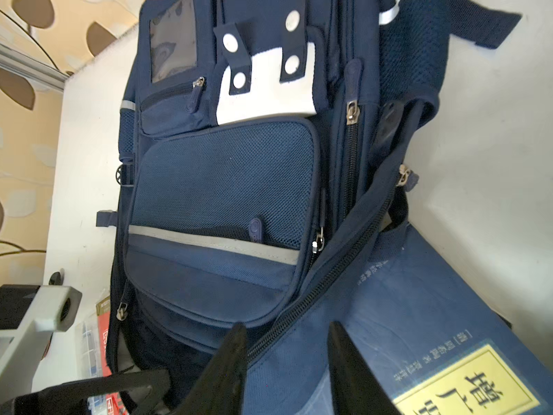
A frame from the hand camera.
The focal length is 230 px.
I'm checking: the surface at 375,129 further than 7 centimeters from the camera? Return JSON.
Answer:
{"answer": true}
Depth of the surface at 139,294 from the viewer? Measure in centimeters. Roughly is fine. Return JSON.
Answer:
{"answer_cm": 26}
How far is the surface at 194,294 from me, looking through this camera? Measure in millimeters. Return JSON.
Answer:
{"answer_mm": 203}
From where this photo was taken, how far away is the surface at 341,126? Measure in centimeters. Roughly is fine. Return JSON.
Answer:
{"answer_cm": 17}
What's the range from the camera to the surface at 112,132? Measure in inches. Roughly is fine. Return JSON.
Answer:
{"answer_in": 18}
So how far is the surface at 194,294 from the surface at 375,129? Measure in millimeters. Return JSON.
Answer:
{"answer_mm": 190}
